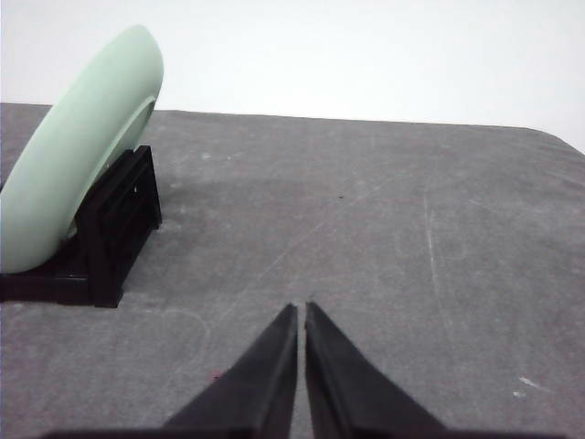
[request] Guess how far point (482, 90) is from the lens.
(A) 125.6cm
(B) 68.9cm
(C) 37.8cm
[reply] B
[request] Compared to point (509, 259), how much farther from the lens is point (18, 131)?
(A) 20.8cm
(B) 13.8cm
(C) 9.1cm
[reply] A
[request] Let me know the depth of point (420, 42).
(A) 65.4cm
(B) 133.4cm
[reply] A
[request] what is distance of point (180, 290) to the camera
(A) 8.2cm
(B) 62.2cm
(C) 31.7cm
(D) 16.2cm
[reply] C
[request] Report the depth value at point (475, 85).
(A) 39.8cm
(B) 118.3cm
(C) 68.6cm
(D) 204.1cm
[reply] C
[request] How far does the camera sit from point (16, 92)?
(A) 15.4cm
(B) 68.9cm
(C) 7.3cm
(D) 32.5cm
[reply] B
